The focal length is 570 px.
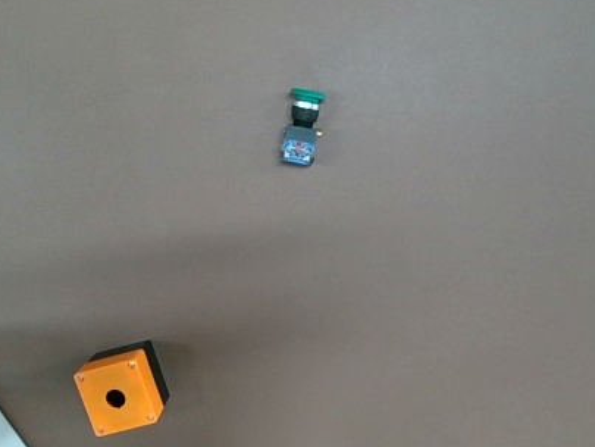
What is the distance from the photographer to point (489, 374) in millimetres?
676

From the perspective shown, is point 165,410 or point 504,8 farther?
point 165,410

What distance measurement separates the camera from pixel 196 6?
2.043ft

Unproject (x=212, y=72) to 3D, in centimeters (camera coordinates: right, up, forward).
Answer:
(-9.2, 16.2, 63.2)

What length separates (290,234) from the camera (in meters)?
0.66

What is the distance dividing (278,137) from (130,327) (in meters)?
0.28

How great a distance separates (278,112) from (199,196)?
0.13 m

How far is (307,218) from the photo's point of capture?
653 millimetres

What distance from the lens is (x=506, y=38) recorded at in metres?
0.62

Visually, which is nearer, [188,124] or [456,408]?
[188,124]

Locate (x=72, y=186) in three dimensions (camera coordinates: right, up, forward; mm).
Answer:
(-252, 41, 654)

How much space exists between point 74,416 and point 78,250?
0.21 metres

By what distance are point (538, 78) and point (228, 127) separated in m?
0.35

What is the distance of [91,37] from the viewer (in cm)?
63.0

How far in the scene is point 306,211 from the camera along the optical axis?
0.65 m

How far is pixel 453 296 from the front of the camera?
2.174 ft

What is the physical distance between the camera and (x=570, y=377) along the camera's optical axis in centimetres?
67.5

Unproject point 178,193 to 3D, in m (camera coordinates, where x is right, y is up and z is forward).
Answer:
(-0.134, 0.033, 0.652)

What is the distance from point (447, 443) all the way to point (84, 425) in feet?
1.49

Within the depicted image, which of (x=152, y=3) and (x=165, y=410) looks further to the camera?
(x=165, y=410)

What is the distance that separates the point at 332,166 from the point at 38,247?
0.35 m
